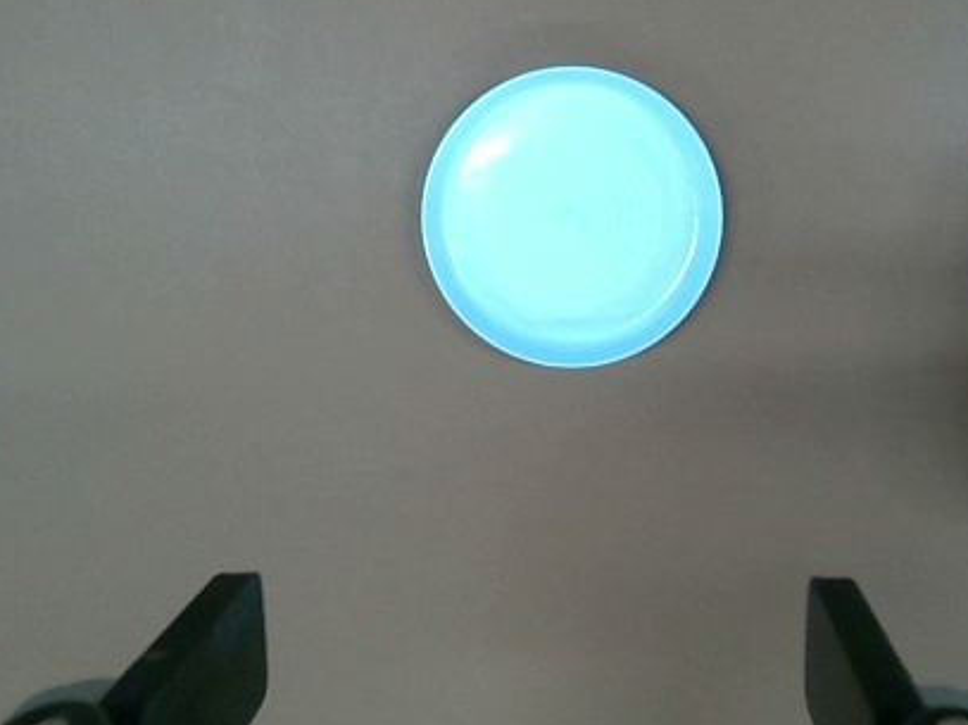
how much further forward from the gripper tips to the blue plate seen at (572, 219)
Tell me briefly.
42.6 cm from the fingertips.

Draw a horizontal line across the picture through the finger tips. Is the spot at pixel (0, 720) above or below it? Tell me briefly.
In the picture, the spot at pixel (0, 720) is below the finger tips.

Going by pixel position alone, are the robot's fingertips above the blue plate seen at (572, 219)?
No.

